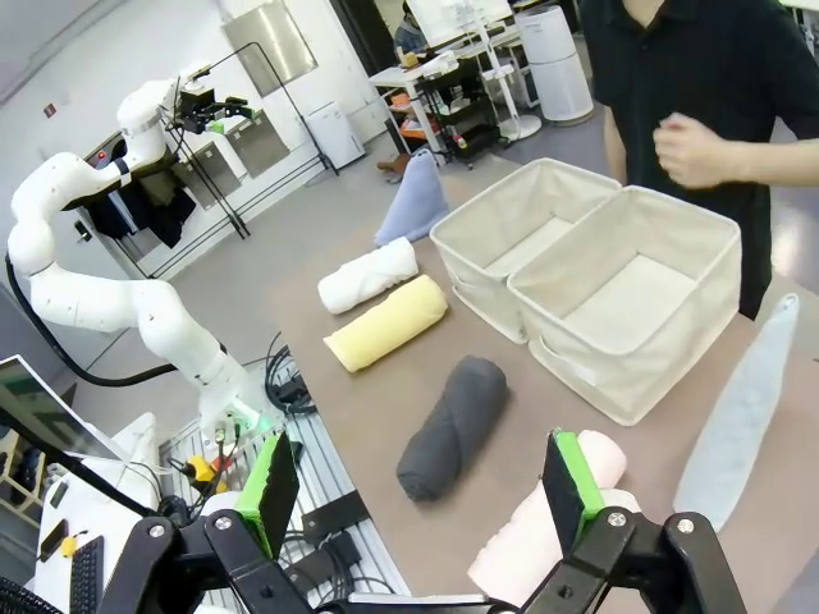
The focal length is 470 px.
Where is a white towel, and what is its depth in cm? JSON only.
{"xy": [379, 269], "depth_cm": 92.8}
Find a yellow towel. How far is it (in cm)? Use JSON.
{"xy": [413, 307], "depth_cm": 79.5}
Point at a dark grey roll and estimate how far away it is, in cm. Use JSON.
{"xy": [458, 425], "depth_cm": 57.8}
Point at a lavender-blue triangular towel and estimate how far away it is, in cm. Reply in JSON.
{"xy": [419, 205], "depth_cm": 100.9}
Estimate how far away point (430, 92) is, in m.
2.902
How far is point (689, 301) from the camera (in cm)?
47.3
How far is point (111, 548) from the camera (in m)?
0.839
